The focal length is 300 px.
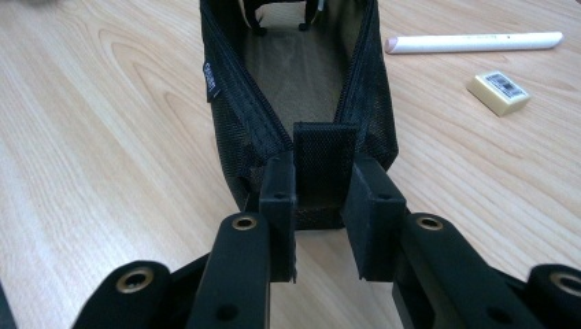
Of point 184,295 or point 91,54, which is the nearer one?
point 184,295

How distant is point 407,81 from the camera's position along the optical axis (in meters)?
0.227

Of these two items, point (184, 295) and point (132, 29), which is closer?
point (184, 295)

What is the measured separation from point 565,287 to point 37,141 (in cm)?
25.8

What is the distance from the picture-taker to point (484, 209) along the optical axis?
16.4cm

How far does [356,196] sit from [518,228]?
127 millimetres

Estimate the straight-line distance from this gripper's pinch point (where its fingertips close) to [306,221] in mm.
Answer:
28

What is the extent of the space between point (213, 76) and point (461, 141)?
6.29 inches

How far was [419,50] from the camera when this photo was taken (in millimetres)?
242

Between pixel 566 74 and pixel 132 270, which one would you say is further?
pixel 566 74

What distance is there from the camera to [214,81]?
124 millimetres

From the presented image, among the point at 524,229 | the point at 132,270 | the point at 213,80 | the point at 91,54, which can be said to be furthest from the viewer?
the point at 91,54

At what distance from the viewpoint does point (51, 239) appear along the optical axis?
0.506 ft

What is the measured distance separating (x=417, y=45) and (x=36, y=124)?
28.7 cm

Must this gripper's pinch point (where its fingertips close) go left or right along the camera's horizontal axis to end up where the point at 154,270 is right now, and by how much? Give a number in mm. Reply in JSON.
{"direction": "left", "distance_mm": 37}

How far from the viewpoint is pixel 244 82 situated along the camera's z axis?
11.2 cm

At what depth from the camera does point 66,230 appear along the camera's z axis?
157 millimetres

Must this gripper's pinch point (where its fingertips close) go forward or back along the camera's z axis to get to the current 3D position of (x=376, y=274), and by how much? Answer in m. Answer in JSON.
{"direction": "back", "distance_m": 0.031}

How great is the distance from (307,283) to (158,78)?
0.186 m

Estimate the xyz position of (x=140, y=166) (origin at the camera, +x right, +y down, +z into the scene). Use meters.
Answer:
(-0.091, 0.001, 0.181)

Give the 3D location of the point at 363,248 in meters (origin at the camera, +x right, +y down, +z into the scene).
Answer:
(0.020, 0.023, 0.080)

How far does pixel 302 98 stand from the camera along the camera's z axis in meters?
0.211

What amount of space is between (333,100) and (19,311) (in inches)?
7.97

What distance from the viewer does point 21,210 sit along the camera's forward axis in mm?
164

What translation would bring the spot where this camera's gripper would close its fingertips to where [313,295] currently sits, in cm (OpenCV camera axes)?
(0.2, 5.4, 2.6)

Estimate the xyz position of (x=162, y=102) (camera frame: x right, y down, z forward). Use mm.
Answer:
(-92, -45, 214)

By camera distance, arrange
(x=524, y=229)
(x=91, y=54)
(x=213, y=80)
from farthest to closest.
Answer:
1. (x=91, y=54)
2. (x=524, y=229)
3. (x=213, y=80)
